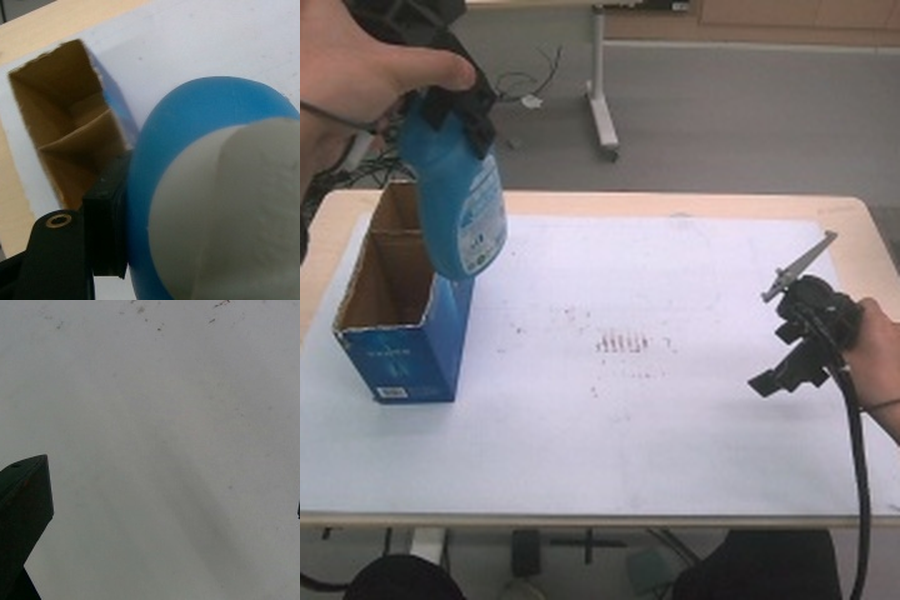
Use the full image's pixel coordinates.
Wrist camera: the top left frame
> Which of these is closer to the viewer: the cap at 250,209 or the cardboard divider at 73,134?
cap
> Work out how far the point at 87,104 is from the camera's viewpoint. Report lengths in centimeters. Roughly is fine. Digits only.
50
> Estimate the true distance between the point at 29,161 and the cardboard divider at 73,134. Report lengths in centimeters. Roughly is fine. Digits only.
23
